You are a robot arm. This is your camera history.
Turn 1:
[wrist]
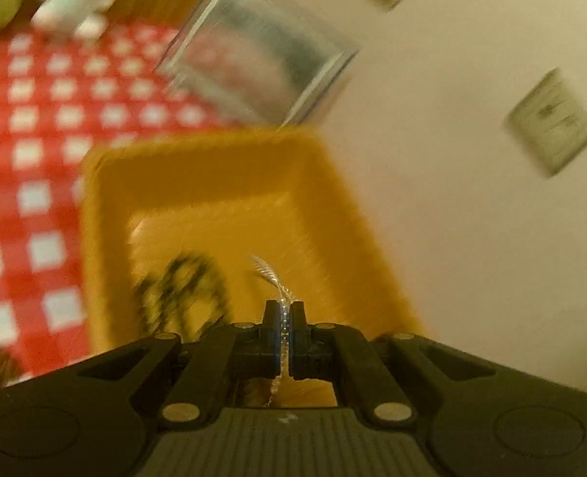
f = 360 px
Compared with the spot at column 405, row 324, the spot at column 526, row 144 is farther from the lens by 83 mm.
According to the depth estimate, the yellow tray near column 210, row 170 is 306 mm from the camera.
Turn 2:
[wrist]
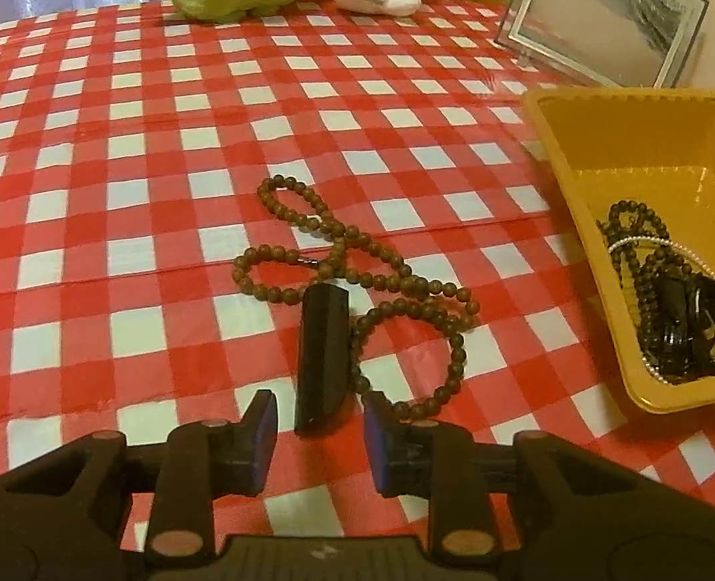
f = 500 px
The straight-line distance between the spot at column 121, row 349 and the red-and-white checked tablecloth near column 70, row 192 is 130 mm.
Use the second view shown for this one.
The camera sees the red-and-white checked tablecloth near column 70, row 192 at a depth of 275 mm.
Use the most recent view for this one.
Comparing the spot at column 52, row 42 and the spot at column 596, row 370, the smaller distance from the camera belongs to the spot at column 596, row 370.
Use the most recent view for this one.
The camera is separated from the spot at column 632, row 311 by 278 mm.
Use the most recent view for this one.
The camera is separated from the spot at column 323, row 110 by 374 mm.
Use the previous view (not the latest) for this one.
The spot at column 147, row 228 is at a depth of 294 mm.
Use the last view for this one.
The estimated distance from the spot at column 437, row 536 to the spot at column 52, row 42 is 567 mm.
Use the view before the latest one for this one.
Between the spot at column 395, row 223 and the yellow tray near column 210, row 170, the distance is 252 mm.
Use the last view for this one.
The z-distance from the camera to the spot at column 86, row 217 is 265 mm.
